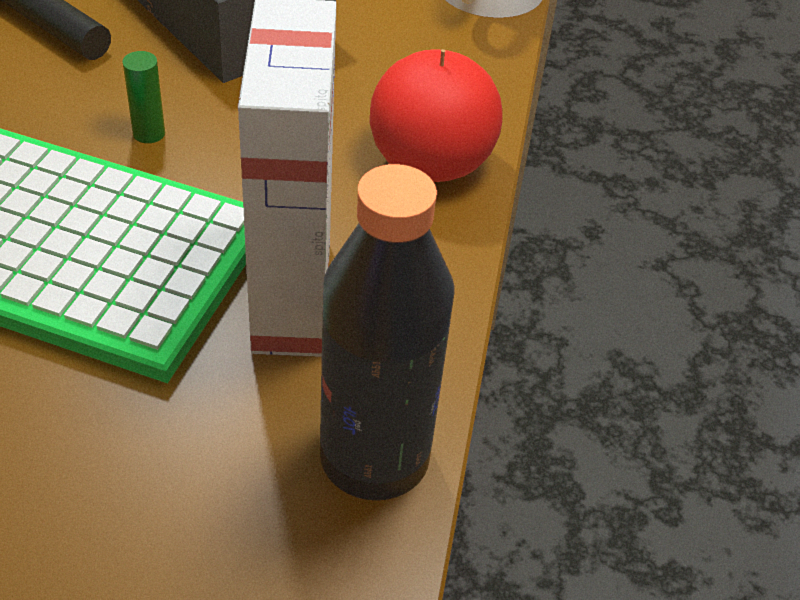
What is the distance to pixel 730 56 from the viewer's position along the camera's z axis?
88.69 inches

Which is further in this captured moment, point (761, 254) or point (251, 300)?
point (761, 254)

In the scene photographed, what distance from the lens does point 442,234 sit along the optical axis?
662mm

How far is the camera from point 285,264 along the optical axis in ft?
1.773

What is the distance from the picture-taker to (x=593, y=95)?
2134 mm

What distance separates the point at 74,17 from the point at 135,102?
111 mm

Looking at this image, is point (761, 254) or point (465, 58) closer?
point (465, 58)

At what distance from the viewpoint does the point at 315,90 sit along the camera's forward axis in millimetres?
481

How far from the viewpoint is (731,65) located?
7.321ft

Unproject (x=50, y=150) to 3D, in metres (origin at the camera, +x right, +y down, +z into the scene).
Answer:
(-0.210, -0.090, 0.669)

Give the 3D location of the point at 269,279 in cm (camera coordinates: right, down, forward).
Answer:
(-6.4, -1.0, 54.8)

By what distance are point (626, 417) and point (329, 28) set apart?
1.194 meters

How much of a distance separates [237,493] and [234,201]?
19.1cm

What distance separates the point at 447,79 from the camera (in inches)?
25.36

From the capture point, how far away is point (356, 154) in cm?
70.7

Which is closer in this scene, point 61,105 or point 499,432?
point 61,105

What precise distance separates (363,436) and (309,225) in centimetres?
10.2
